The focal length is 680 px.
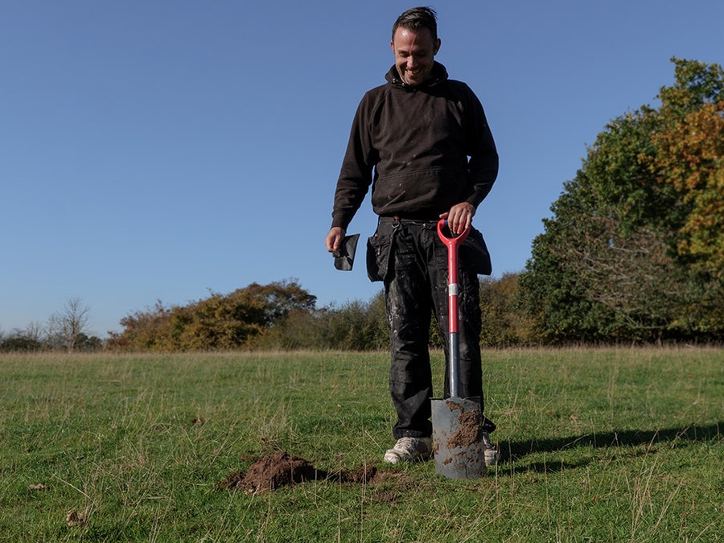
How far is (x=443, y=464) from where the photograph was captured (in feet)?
11.5

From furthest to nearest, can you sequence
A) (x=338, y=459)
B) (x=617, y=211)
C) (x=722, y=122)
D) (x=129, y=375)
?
(x=617, y=211)
(x=722, y=122)
(x=129, y=375)
(x=338, y=459)

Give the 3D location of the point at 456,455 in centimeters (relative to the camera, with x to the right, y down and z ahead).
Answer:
(47, 93, 345)

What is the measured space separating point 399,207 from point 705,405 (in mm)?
4893

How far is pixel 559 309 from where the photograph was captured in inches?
1313

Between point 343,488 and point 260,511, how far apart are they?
0.50 m

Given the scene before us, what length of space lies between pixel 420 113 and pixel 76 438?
335cm

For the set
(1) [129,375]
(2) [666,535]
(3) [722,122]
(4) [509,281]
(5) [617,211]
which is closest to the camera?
(2) [666,535]

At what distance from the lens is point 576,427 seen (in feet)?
17.3

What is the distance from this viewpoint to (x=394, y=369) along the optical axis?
4.14m

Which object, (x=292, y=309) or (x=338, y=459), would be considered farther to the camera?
(x=292, y=309)

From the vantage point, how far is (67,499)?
335cm

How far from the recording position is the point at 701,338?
34305mm

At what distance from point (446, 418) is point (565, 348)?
1420 cm

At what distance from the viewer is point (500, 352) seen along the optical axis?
13.4 meters

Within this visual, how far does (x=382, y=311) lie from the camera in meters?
30.8

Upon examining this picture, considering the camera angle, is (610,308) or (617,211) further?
(610,308)

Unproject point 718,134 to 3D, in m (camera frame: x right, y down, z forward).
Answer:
(9.79, -3.76, 19.09)

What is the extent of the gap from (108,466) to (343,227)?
203 cm

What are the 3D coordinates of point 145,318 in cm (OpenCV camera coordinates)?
(-1745, 382, 5441)

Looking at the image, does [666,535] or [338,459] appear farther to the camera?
[338,459]

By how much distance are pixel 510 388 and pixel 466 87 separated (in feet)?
14.0

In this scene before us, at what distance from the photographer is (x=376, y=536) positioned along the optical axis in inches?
106
